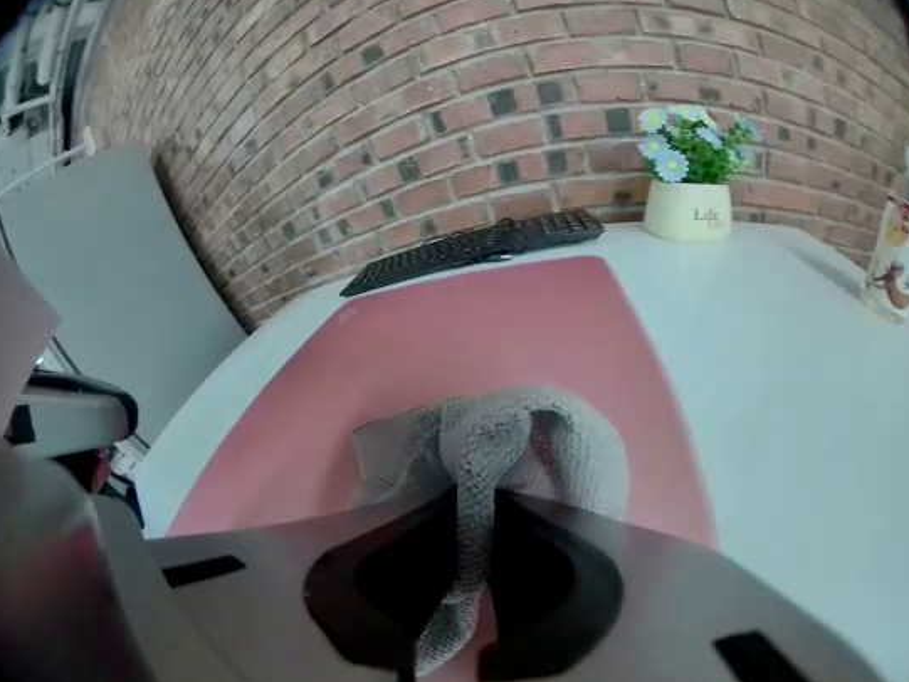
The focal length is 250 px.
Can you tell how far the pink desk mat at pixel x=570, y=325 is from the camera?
19.2 cm
